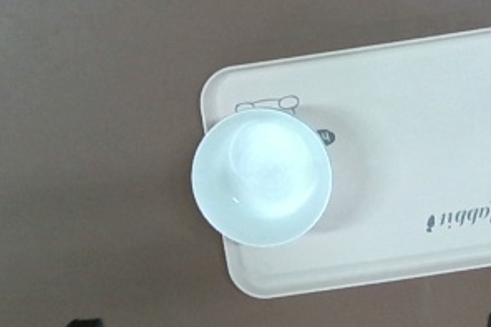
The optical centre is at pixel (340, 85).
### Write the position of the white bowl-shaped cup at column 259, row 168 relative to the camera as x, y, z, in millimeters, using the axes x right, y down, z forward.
[-73, 75, 584]

